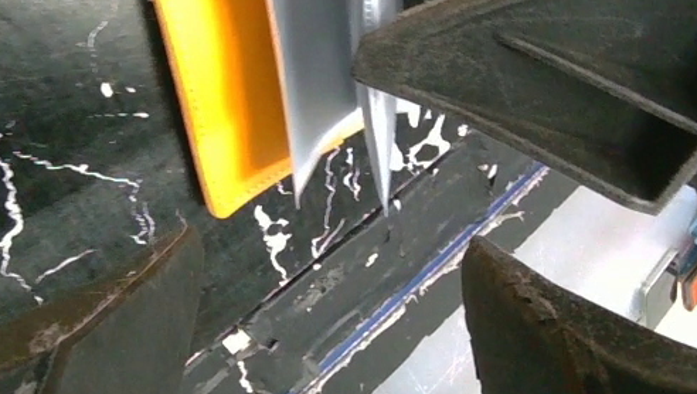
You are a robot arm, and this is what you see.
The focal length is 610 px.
Measured from the camera, the closer of the card holder located at (x=191, y=16) and the spot at (x=272, y=221) is the card holder located at (x=191, y=16).
The spot at (x=104, y=27) sits 149 mm from the camera.
The range from the camera to the spot at (x=223, y=204) is 196 mm.
